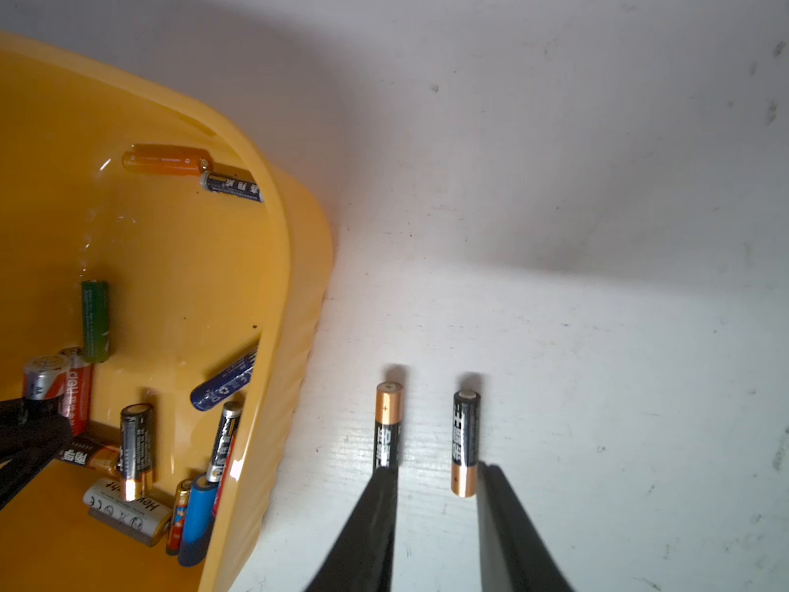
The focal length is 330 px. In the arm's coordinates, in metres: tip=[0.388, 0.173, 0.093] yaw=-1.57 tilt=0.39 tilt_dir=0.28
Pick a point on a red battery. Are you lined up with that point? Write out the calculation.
Red battery: pixel (75, 403)
Spot straight below the gripper: (450, 384)
Gap right in the picture ≈ -0.213 m
Gap up in the picture ≈ -0.018 m
Picture right, in the arm's axes = (cos(yaw), sin(yaw)) = (cos(-1.57), sin(-1.57)) = (0.001, -1.000)
Picture up, in the arm's axes = (-sin(yaw), cos(yaw)) = (1.000, 0.001)
Move = gap right × picture right + gap up × picture up = -0.213 × (0.001, -1.000) + (-0.018) × (1.000, 0.001) = (-0.018, 0.213) m
Target = tip + move = (0.388, 0.173) + (-0.018, 0.213) = (0.370, 0.386) m
Length of the move = √((-0.018)² + 0.213²) = 0.214 m
Lined up (within 0.02 m)? 0.214 ≥ 0.02, so no
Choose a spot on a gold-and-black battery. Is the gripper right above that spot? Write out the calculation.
Gold-and-black battery: pixel (467, 401)
Spot straight below the gripper: (450, 384)
Gap right in the picture ≈ 0.009 m
Gap up in the picture ≈ -0.004 m
Picture right, in the arm's axes = (cos(yaw), sin(yaw)) = (cos(-1.57), sin(-1.57)) = (0.001, -1.000)
Picture up, in the arm's axes = (-sin(yaw), cos(yaw)) = (1.000, 0.001)
Move = gap right × picture right + gap up × picture up = 0.009 × (0.001, -1.000) + (-0.004) × (1.000, 0.001) = (-0.004, -0.009) m
Target = tip + move = (0.388, 0.173) + (-0.004, -0.009) = (0.384, 0.164) m
Length of the move = √((-0.004)² + (-0.009)²) = 0.010 m
Lined up (within 0.02 m)? 0.010 < 0.02, so yes
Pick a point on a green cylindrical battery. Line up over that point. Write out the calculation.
Green cylindrical battery: pixel (92, 288)
Spot straight below the gripper: (450, 384)
Gap right in the picture ≈ -0.195 m
Gap up in the picture ≈ 0.044 m
Picture right, in the arm's axes = (cos(yaw), sin(yaw)) = (cos(-1.57), sin(-1.57)) = (0.001, -1.000)
Picture up, in the arm's axes = (-sin(yaw), cos(yaw)) = (1.000, 0.001)
Move = gap right × picture right + gap up × picture up = -0.195 × (0.001, -1.000) + 0.044 × (1.000, 0.001) = (0.044, 0.195) m
Target = tip + move = (0.388, 0.173) + (0.044, 0.195) = (0.432, 0.368) m
Length of the move = √(0.044² + 0.195²) = 0.200 m
Lined up before moving (within 0.02 m)? 0.200 ≥ 0.02, so no
